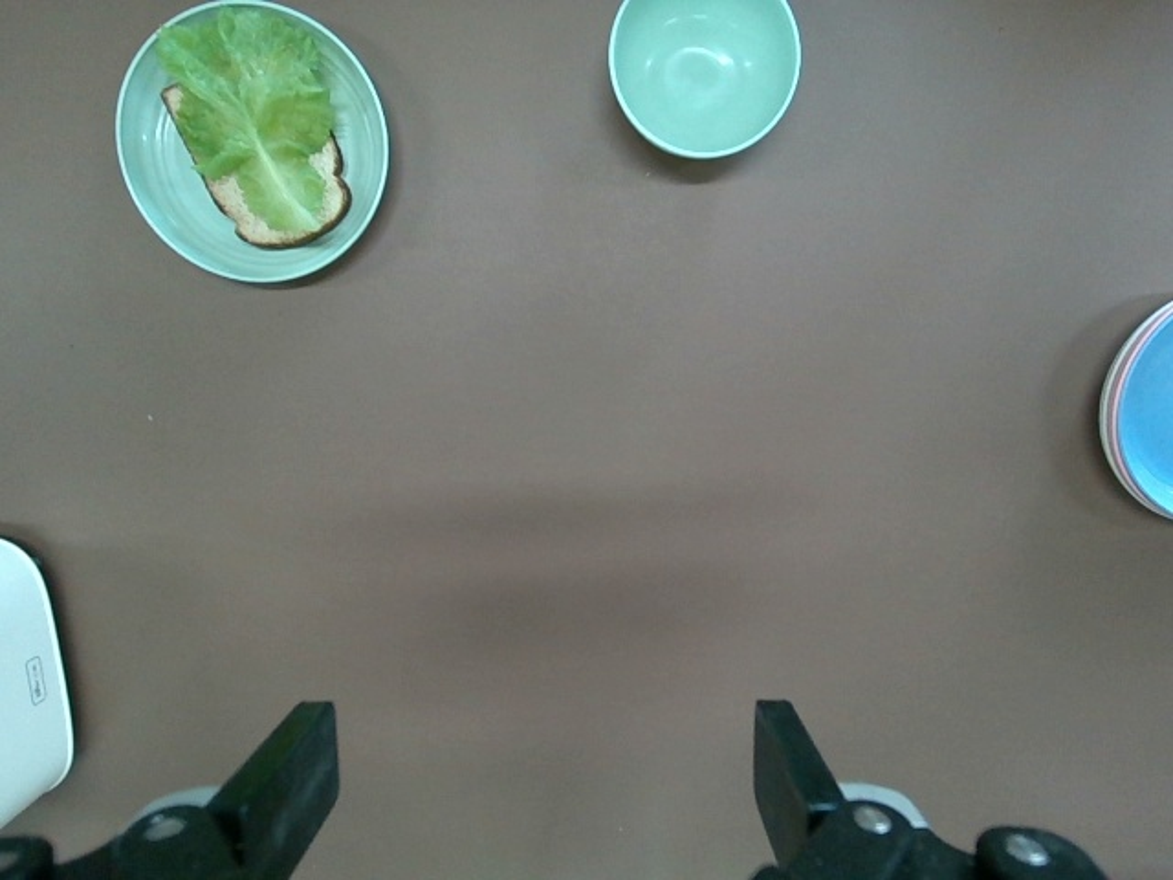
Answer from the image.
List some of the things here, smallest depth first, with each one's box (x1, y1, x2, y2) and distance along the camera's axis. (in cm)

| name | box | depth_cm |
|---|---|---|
| green lettuce leaf | [156, 6, 335, 231] | 50.5 |
| bread slice | [161, 84, 352, 249] | 52.8 |
| mint green bowl | [608, 0, 801, 160] | 53.2 |
| mint green plate | [115, 0, 390, 282] | 53.2 |
| white plastic device | [0, 539, 73, 827] | 56.8 |

